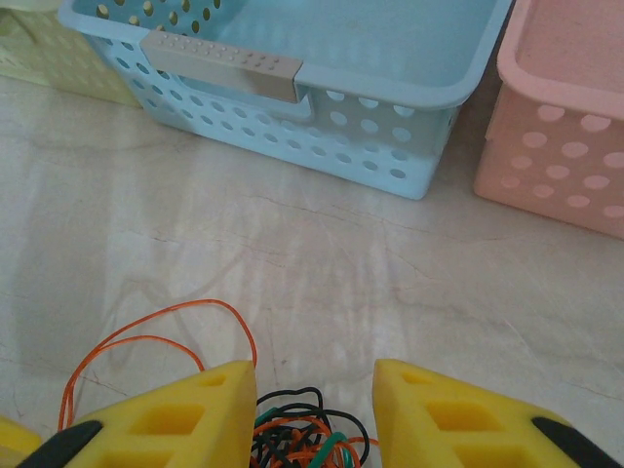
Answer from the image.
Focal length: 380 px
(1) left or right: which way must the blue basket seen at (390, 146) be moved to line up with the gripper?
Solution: Left
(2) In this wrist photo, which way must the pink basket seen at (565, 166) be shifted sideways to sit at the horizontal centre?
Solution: Left
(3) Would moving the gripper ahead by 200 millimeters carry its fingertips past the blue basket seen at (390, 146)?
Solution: Yes
